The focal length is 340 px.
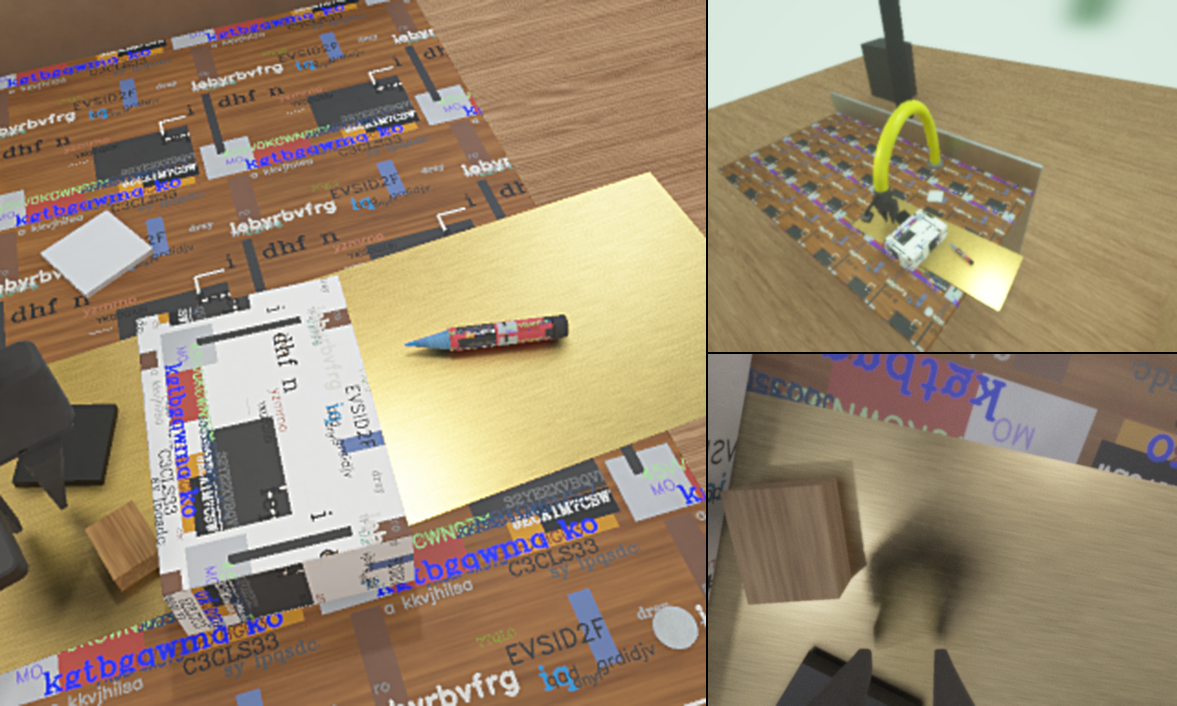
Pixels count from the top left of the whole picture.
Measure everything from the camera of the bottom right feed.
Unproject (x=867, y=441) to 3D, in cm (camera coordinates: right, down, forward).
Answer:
(-2.9, -3.4, 13.0)

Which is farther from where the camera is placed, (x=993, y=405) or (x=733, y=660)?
(x=733, y=660)

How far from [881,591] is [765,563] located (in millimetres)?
48

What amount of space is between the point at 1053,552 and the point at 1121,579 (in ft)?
0.109

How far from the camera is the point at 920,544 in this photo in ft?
0.466

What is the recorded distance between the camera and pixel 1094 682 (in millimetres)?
162

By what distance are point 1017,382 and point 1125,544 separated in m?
0.080

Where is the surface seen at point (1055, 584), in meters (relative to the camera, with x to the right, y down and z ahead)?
(0.050, 0.024, 0.147)

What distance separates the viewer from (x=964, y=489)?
0.136 meters

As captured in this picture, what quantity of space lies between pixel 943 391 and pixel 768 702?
0.541ft

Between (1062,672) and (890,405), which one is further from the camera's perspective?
(1062,672)

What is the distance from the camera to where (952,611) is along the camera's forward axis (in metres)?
0.151

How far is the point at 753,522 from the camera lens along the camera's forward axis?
120mm

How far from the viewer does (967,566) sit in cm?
14.5

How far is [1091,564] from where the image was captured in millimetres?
145

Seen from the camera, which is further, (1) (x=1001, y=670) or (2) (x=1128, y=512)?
(1) (x=1001, y=670)

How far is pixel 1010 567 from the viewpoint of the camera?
0.145 m
